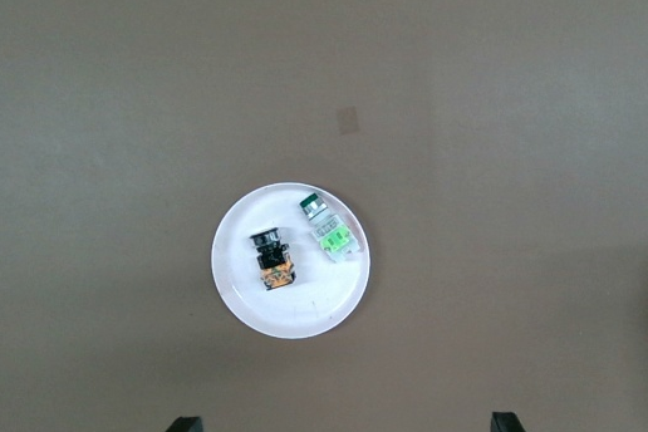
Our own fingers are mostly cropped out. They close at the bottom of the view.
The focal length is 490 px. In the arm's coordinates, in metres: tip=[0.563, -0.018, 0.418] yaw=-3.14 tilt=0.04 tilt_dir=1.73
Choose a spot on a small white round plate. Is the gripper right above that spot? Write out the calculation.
Small white round plate: at (299, 310)
Going straight down, the gripper lands at: (370, 248)
Offset right in the image ≈ -0.087 m
Offset up in the image ≈ -0.074 m
Image right, in the arm's axes = (cos(yaw), sin(yaw)) = (cos(-3.14), sin(-3.14)) = (-1.000, -0.002)
Image up, in the arm's axes = (-sin(yaw), cos(yaw)) = (0.002, -1.000)
Move = offset right · image right + offset up · image up = -0.087 · (-1.000, -0.002) + (-0.074) · (0.002, -1.000) = (0.087, 0.074) m
Goal = tip + move = (0.563, -0.018) + (0.087, 0.074) = (0.650, 0.056) m
Length of the move = √(0.087² + 0.074²) = 0.114 m
Lined up (within 0.02 m)? 0.114 ≥ 0.02, so no
